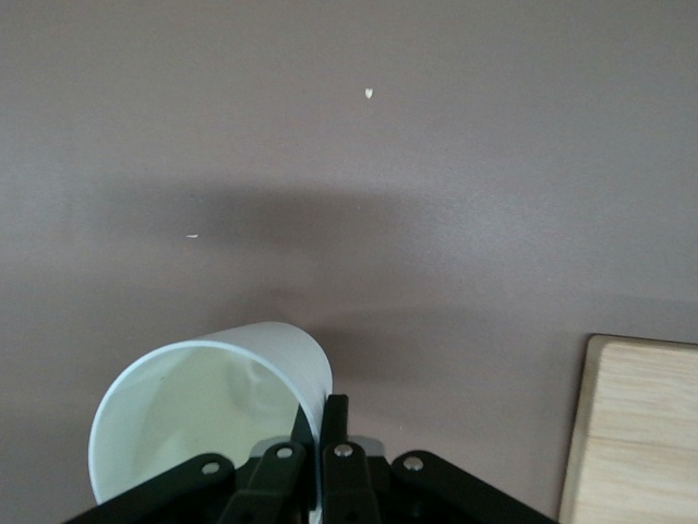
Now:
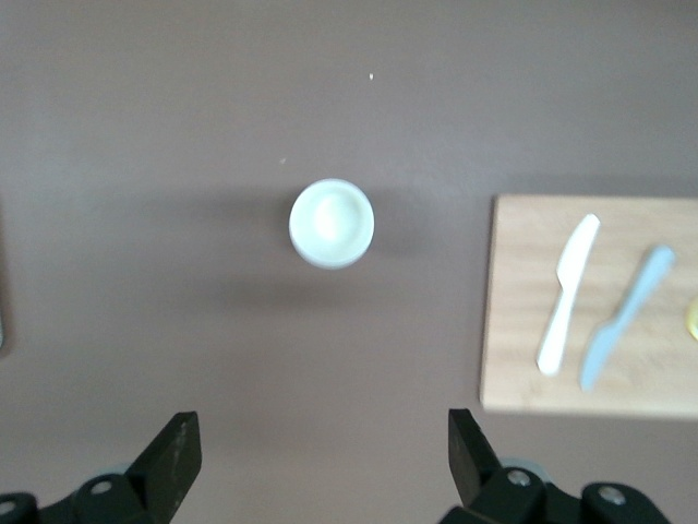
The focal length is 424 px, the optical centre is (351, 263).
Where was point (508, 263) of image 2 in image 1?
[611, 474]
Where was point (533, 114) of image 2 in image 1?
[678, 188]
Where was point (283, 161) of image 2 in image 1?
[192, 238]
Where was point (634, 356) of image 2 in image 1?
out of view
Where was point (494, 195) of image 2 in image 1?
[586, 338]
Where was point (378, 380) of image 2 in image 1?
out of view
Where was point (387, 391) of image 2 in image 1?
out of view
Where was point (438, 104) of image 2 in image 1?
[493, 155]
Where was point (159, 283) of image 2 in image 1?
out of view
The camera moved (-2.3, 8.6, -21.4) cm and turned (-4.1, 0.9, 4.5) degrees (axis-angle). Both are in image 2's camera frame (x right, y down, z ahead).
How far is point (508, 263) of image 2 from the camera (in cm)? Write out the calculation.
Same point in image 1: (611, 474)
Lens distortion: small
Corrected for the turn = (611, 474) rotated by (4.1, -0.9, -4.5) degrees = (608, 416)
Parallax in y = 416 − 263 = 153 px
Pixels from centre = 416 − 263 = 153 px
Depth = (focal length × move down − pixels from centre × move ahead) / parallax = (424 × 8.6 − 153 × (-21.4)) / 153 = (3646.4 − (-3274.2)) / 153 = 6920.6 / 153 = 45.2 cm
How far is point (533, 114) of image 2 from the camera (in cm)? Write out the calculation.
Same point in image 1: (678, 188)
Lens distortion: small
Corrected for the turn = (678, 188) rotated by (4.1, -0.9, -4.5) degrees = (665, 132)
Parallax in x = 665 − 533 = 132 px
Pixels from centre = 665 − 351 = 314 px
Depth = (focal length × move right − pixels from centre × move ahead) / parallax = (424 × (-2.3) − 314 × (-21.4)) / 132 = (-975.2 − (-6719.6)) / 132 = 5744.4 / 132 = 43.5 cm
